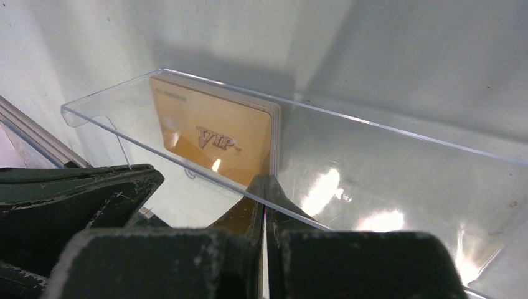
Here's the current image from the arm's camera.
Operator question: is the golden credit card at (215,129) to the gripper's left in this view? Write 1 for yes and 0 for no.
1
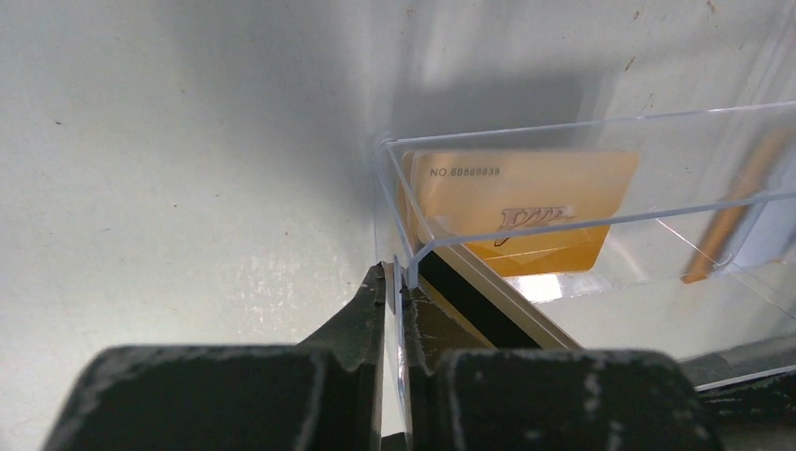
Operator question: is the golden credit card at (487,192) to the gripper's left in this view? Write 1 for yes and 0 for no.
0
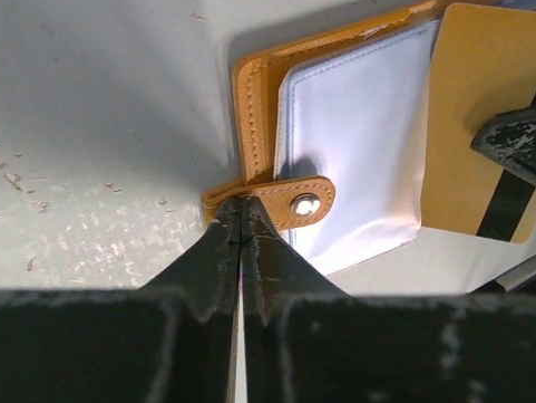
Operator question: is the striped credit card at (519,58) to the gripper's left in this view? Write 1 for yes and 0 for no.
0
